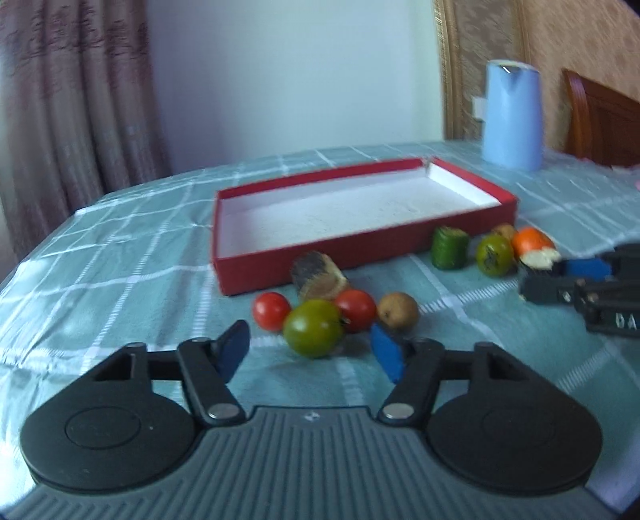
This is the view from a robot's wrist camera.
- Tell me the distance from the viewpoint to the point at x=283, y=101. Answer in centimetres.
= 109.7
- Which one's further back, the point at x=275, y=339 or the point at x=305, y=14?
= point at x=305, y=14
- Distance, the point at x=395, y=135 to the point at x=305, y=14 (centimetres)?
= 62.9
- What's the front-to-back distance from the point at x=198, y=366 to the point at x=395, y=135, relative to the camera (centimetres)?
= 103.7
